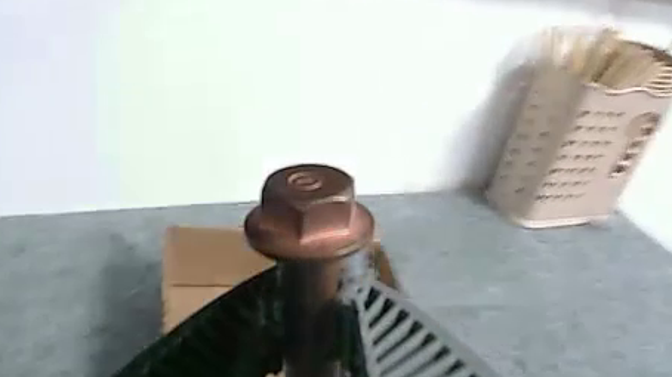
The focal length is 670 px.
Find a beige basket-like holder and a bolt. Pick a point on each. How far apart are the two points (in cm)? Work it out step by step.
Beige basket-like holder: at (580, 132), depth ≈ 62.8 cm
Bolt: at (310, 345), depth ≈ 11.4 cm
Offset across the image ≈ 24.7 cm
Depth offset = 62.8 − 11.4 = 51.4 cm
Total distance = √(offset across the image² + depth offset²) = √(24.7² + 51.4²) = 57.0 cm
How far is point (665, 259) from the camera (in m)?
0.69
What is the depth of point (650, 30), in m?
0.72
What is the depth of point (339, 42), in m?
0.55
